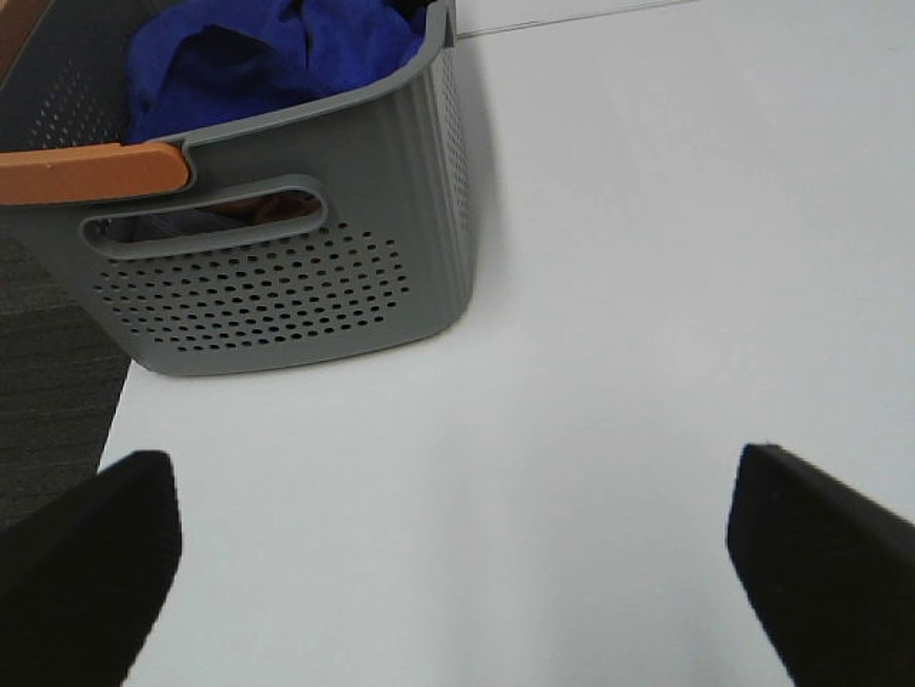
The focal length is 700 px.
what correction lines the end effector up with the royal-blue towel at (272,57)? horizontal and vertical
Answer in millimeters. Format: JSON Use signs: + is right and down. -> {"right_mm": -118, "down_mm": -63}
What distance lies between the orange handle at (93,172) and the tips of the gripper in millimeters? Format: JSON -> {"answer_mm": 264}
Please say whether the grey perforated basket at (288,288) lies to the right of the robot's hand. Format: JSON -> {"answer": false}
